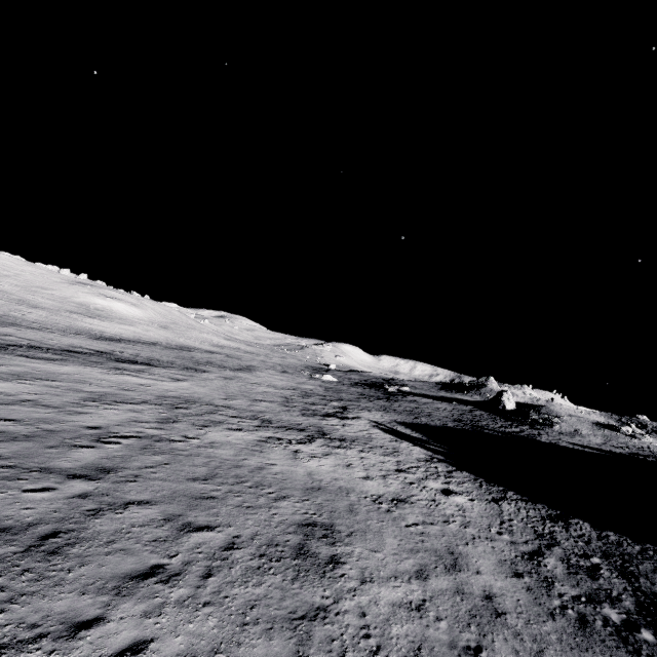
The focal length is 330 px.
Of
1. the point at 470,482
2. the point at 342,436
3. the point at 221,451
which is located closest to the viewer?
the point at 221,451

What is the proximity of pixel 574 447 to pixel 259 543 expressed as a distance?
40618 mm

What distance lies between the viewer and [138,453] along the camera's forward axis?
14.3 metres

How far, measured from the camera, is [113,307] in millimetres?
76688

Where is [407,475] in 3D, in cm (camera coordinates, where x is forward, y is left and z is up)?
(2061, -493, -924)

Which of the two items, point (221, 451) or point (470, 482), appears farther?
point (470, 482)

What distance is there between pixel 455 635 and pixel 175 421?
16.9 meters

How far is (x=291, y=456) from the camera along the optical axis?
1888 centimetres

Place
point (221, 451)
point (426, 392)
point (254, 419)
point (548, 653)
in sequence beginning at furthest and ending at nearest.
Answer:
point (426, 392)
point (254, 419)
point (221, 451)
point (548, 653)

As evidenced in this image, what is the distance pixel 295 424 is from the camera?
26.5 metres

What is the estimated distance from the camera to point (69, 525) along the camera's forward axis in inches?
352

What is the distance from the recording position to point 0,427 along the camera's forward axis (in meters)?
13.3

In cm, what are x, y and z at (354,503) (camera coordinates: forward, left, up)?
(1488, -119, -793)

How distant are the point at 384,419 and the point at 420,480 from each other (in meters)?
18.6

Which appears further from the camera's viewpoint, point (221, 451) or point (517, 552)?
point (221, 451)

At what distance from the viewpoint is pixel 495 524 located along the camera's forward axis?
53.8 feet

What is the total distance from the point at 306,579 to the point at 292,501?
4.41 metres

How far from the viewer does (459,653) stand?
8.05 meters

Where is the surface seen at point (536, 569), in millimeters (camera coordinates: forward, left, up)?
(13000, -8227, -9527)

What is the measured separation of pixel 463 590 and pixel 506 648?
200cm

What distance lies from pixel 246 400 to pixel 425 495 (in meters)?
18.3

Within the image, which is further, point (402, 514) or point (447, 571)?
point (402, 514)

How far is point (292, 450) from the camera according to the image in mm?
20016
